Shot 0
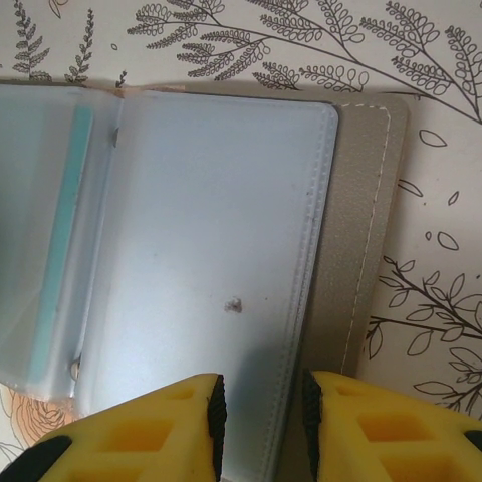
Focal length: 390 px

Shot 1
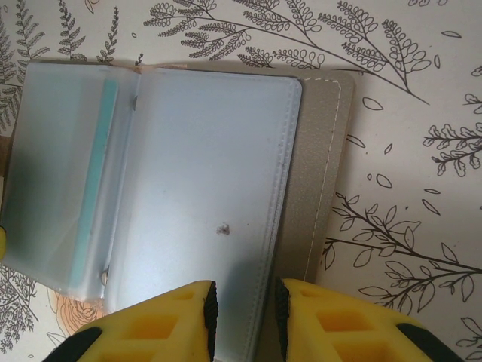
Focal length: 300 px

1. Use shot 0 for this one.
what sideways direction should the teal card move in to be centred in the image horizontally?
right
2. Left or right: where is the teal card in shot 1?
left
